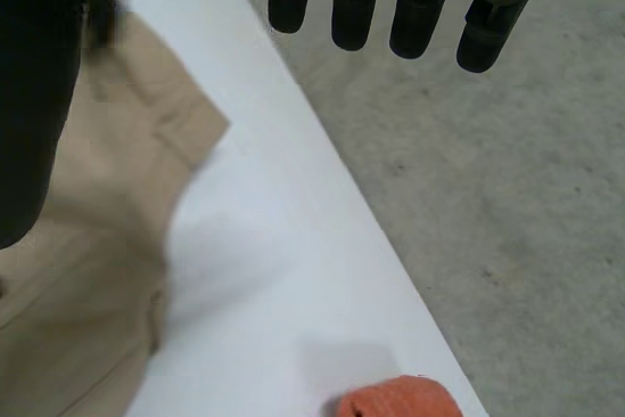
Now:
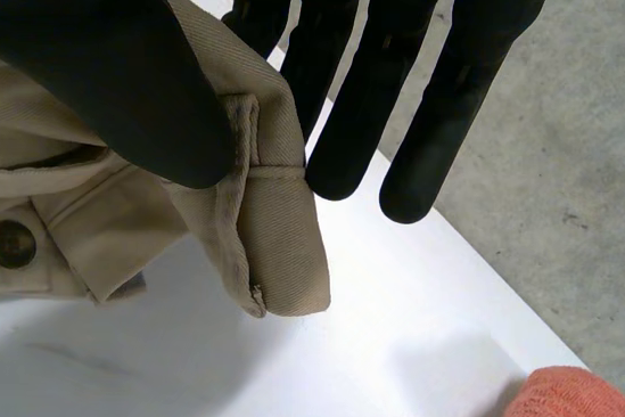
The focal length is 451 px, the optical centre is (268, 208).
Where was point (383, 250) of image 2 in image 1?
[322, 268]
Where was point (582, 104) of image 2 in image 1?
[512, 189]
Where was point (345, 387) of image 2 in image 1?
[255, 350]
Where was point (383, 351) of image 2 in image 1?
[291, 335]
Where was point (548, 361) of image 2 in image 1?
[435, 377]
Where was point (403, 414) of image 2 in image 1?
[290, 376]
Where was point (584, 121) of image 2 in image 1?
[511, 202]
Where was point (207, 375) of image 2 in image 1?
[170, 321]
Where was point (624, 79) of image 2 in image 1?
[545, 178]
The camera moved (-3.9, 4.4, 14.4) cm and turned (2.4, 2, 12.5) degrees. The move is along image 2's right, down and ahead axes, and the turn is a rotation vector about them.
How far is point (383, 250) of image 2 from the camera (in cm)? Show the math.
In image 1: (322, 268)
Lens distortion: small
With the camera's turn undone = (322, 268) rotated by (-2.4, -2, -12.5) degrees = (320, 275)
Parallax in x = 320 - 383 = -63 px
Pixels from centre = 320 - 268 = 52 px
Depth = (focal length × move right - pixels from centre × move ahead) / parallax = (451 × (-3.9) - 52 × 14.4) / (-63) = (-1758.9 - 748.8) / (-63) = -2507.7 / (-63) = 39.8 cm
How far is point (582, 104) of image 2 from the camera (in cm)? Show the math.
In image 1: (512, 189)
Lens distortion: small
With the camera's turn undone = (512, 189) rotated by (-2.4, -2, -12.5) degrees = (484, 158)
Parallax in x = 484 - 582 = -98 px
Pixels from centre = 484 - 268 = 216 px
Depth = (focal length × move right - pixels from centre × move ahead) / parallax = (451 × (-3.9) - 216 × 14.4) / (-98) = (-1758.9 - 3110.4) / (-98) = -4869.3 / (-98) = 49.7 cm
